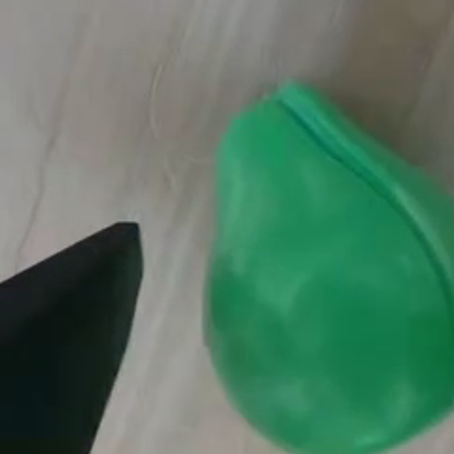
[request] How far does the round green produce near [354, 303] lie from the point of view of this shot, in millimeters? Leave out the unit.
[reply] 88
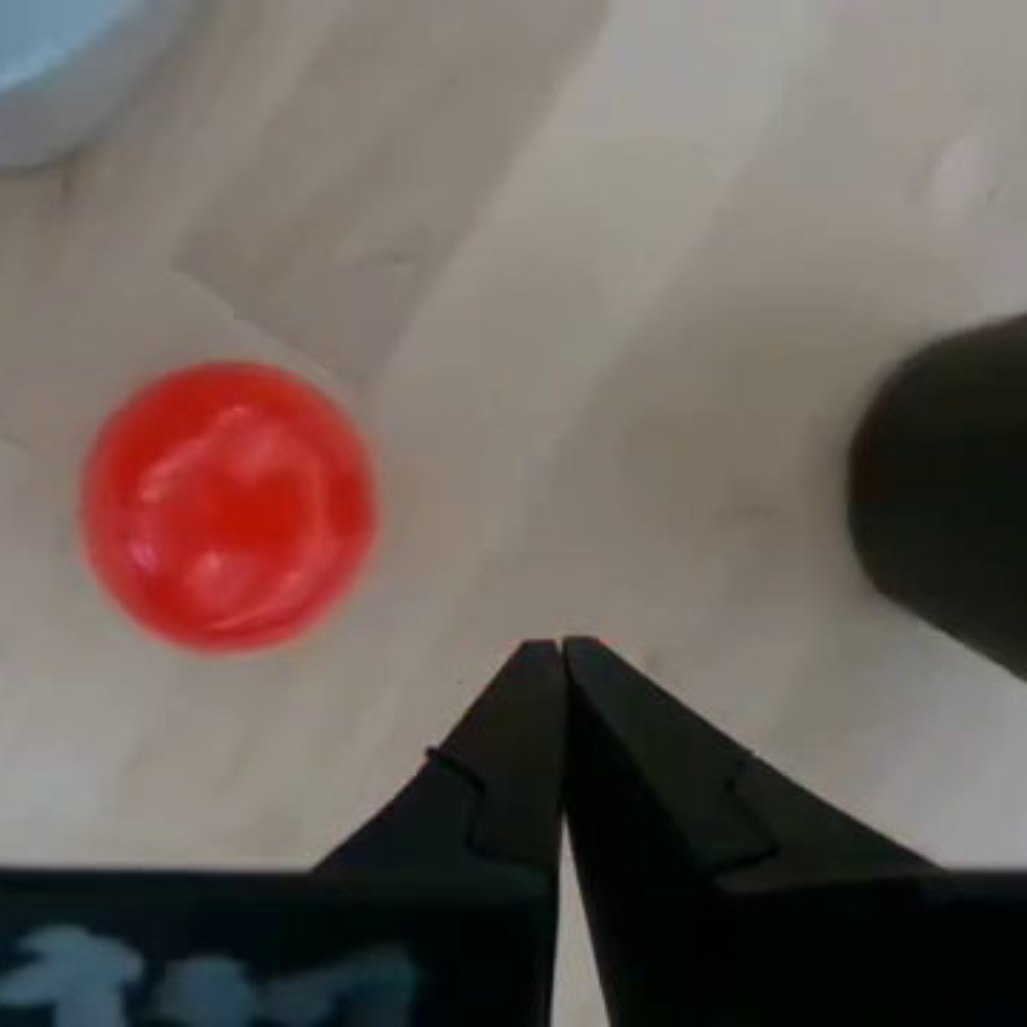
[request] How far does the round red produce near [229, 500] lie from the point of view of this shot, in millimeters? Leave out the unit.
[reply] 156
